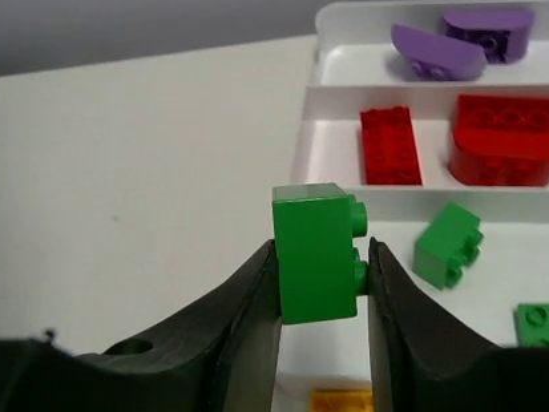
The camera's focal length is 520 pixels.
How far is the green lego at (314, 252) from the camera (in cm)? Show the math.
Physical span ≈ 1.9 cm
Edge pixels: (277, 256), (355, 249)
Span in the image = √((355 − 277)² + (256 − 249)²) = 78 px
Distance from the camera = focal length × physical span / span in the image = 520 × 1.9 / 78 = 12.7 cm
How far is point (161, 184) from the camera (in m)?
0.338
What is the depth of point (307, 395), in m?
0.240
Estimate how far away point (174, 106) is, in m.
0.379
